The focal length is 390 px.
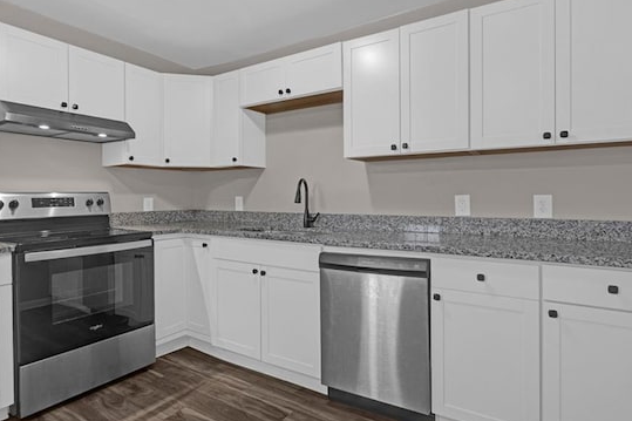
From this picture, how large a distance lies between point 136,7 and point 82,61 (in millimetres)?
553

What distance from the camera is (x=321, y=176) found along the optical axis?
3148 mm

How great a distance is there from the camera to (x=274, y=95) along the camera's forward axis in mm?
2961

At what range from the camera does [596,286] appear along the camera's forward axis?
1602mm

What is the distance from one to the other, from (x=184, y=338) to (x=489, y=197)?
8.24 feet

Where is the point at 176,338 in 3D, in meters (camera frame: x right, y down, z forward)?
(-1.07, 0.98, 2.99)

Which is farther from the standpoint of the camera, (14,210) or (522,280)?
(14,210)

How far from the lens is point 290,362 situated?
249 centimetres

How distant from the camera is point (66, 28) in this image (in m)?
2.88

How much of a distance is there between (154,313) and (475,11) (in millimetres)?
2857

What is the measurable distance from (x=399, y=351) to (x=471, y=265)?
0.60 meters

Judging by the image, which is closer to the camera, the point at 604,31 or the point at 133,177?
the point at 604,31

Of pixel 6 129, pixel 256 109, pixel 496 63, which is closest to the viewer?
pixel 496 63

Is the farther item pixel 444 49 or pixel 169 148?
pixel 169 148

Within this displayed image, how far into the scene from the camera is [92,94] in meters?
2.79

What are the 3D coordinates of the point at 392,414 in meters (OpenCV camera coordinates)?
(0.41, 1.11, 2.14)

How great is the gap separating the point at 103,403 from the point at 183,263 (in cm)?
104

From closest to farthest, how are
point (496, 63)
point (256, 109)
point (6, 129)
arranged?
point (496, 63) → point (6, 129) → point (256, 109)

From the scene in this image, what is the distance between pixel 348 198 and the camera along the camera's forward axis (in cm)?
302

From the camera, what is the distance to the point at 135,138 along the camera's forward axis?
3.09 m

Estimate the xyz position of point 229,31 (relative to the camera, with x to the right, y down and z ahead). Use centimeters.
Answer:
(-69, -142, 301)

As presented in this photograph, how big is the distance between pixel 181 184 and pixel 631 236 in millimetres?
3550

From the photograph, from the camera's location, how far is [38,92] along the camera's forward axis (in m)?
2.48
